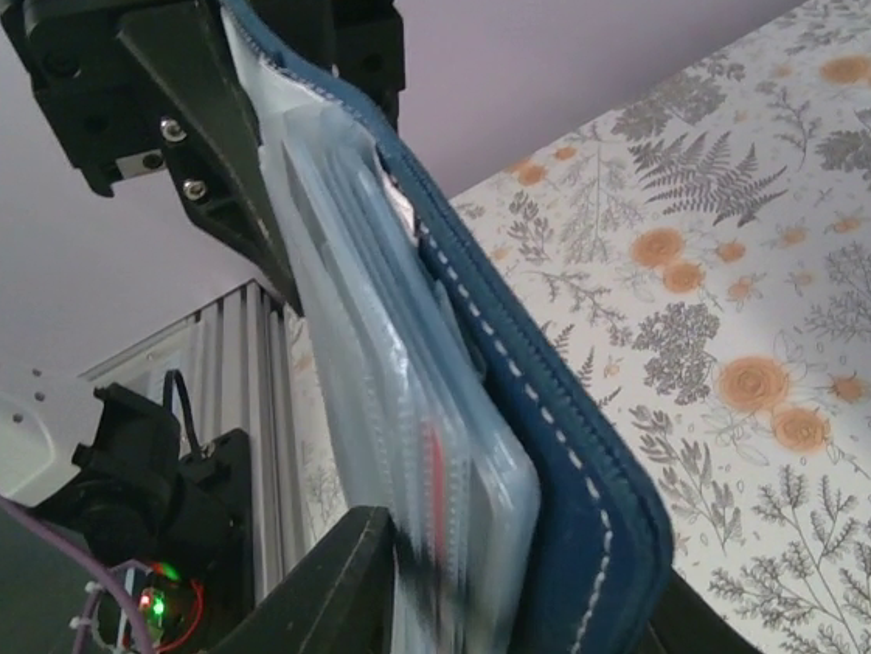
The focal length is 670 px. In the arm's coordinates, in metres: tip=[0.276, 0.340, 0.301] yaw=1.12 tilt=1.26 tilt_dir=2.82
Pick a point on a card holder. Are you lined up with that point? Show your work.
Card holder: pixel (603, 544)
Where the gripper would land, going straight down: (489, 539)
Gap right in the picture ≈ 0.023 m
Gap up in the picture ≈ -0.017 m
Picture right, in the arm's axes = (cos(yaw), sin(yaw)) = (cos(1.12), sin(1.12)) = (0.436, 0.900)
Picture up, in the arm's axes = (-sin(yaw), cos(yaw)) = (-0.900, 0.436)
Move = gap right × picture right + gap up × picture up = 0.023 × (0.436, 0.900) + (-0.017) × (-0.900, 0.436) = (0.025, 0.013) m
New position = tip + move = (0.276, 0.340) + (0.025, 0.013) = (0.301, 0.353) m
Length of the move = √(0.025² + 0.013²) = 0.028 m
Lined up (within 0.02 m)? 0.028 ≥ 0.02, so no
